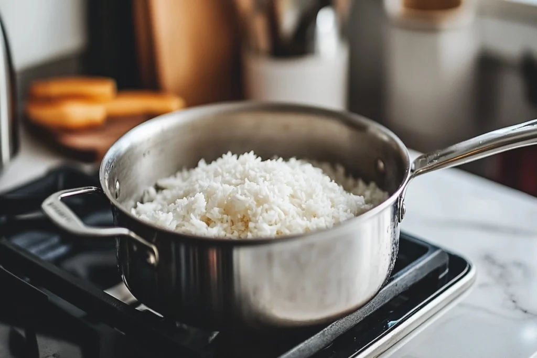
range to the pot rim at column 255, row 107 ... 80.5 centimetres
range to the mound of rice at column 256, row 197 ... 68.5 centimetres
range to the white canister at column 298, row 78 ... 107.8 centimetres
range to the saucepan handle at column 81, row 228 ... 62.6 centimetres
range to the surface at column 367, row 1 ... 124.5 centimetres
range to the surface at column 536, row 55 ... 108.6 centimetres
